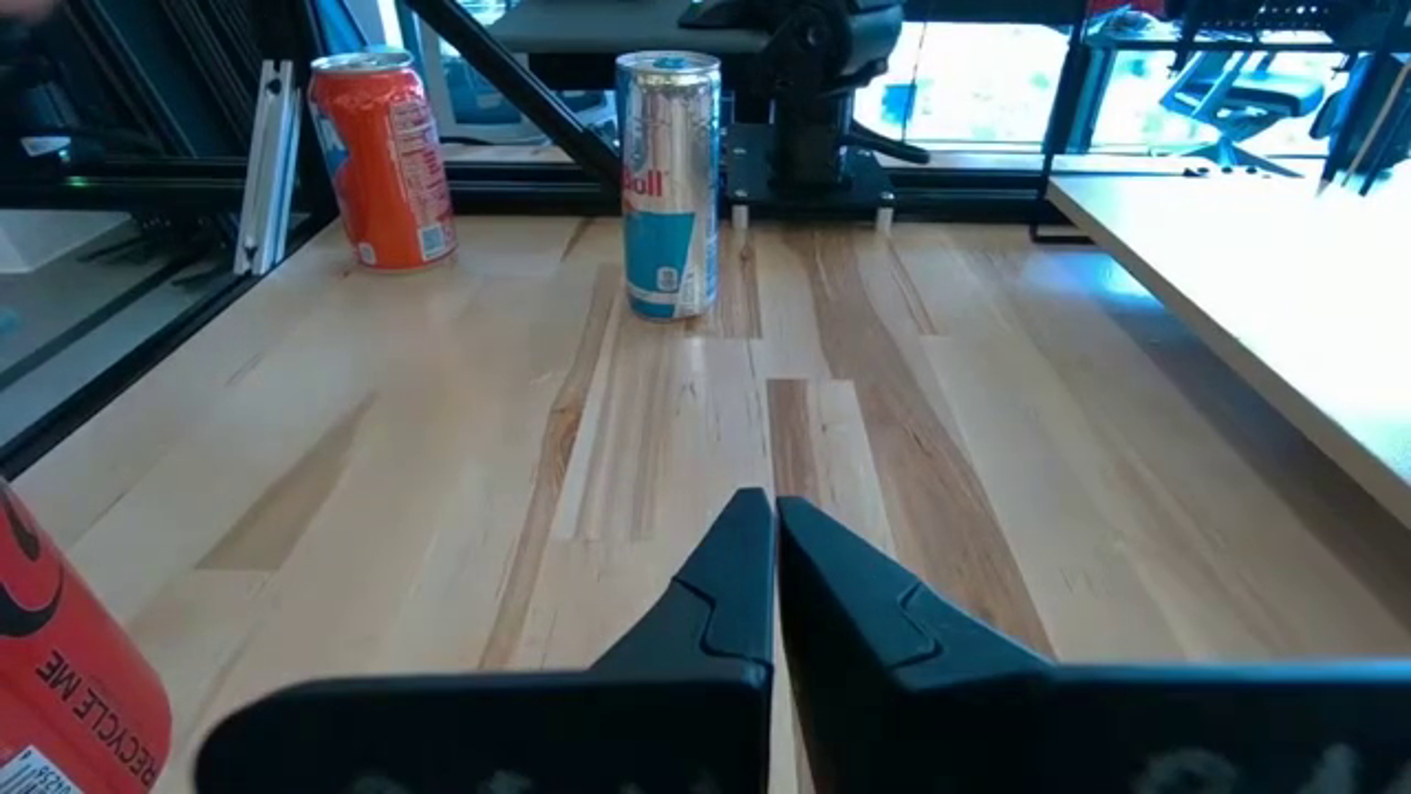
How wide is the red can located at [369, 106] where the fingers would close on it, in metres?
The red can located at [369, 106]: about 0.064 metres.

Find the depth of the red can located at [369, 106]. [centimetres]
Looks like 39.6 centimetres.

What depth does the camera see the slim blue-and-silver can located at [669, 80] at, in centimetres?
Roughly 34.1 centimetres from the viewpoint.

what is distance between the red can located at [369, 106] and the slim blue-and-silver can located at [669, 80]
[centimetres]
approx 18.0 centimetres

